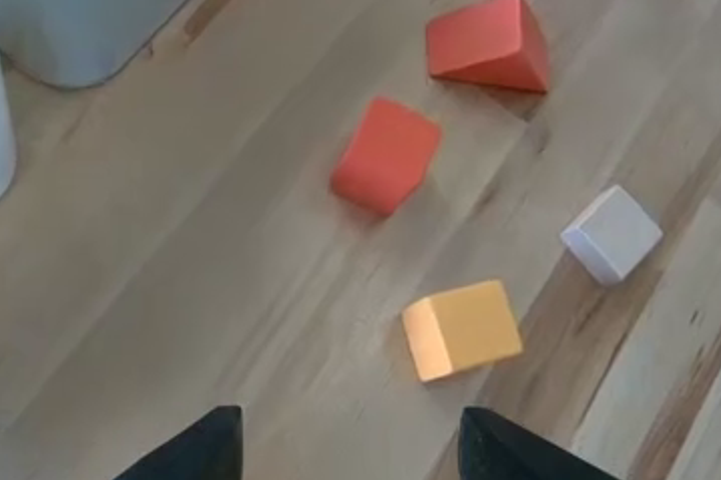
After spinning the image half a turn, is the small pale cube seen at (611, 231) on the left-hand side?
yes
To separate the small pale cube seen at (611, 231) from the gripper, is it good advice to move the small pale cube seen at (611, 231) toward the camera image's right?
yes
